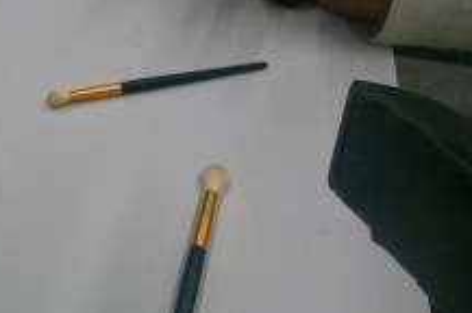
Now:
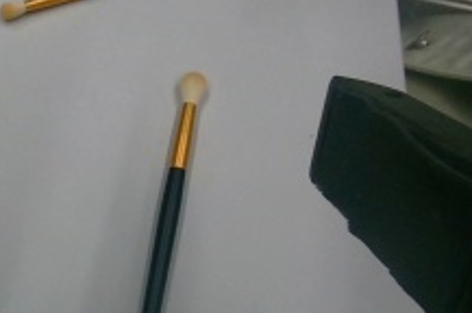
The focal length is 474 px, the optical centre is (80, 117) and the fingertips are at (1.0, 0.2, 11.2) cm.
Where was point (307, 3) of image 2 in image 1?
[321, 117]
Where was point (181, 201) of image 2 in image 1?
[201, 276]
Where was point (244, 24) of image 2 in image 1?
[264, 130]
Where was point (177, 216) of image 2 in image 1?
[196, 289]
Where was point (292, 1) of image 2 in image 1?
[308, 114]
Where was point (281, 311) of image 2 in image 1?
out of view
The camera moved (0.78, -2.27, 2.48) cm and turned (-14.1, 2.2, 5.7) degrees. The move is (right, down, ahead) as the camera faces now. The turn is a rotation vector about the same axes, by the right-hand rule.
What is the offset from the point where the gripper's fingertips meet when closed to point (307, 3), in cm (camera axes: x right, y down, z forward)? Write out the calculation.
Same point in image 1: (321, 117)
Lens distortion: small
With the camera's turn undone = (321, 117) rotated by (14.1, -2.2, -5.7) degrees = (300, -25)
Parallax in y = -25 - 3 = -28 px
Pixels from centre = -25 - 117 = -142 px
Depth = (focal length * move down - pixels from centre * move ahead) / parallax = (474 * (-2.27) - (-142) * 2.48) / (-28) = (-1075.98 - (-352.16)) / (-28) = -723.82 / (-28) = 25.9 cm
Right of the camera ≈ 12.6 cm
Down from the camera ≈ -6.3 cm
From the fingertips = (right, down, depth) - fingertips = (12.6, -6.3, 25.9) - (1.0, 0.2, 11.2) = (11.6, -6.5, 14.7) cm
Is that point where the fingertips would close? no
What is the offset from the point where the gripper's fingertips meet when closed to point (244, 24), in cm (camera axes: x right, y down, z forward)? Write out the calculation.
Same point in image 1: (264, 130)
Lens distortion: small
With the camera's turn undone = (264, 130) rotated by (14.1, -2.2, -5.7) degrees = (243, -5)
Parallax in y = -5 - 24 = -29 px
Pixels from centre = -5 - 117 = -122 px
Depth = (focal length * move down - pixels from centre * move ahead) / parallax = (474 * (-2.27) - (-122) * 2.48) / (-29) = (-1075.98 - (-302.56)) / (-29) = -773.42 / (-29) = 26.7 cm
Right of the camera = (x - centre x) * depth / focal length = (244 - 80) * 26.7 / 474 = 9.2 cm
Down from the camera = (y - centre y) * depth / focal length = (24 - 117) * 26.7 / 474 = -5.2 cm
From the fingertips = (right, down, depth) - fingertips = (9.2, -5.2, 26.7) - (1.0, 0.2, 11.2) = (8.2, -5.4, 15.5) cm
Is that point where the fingertips would close? no
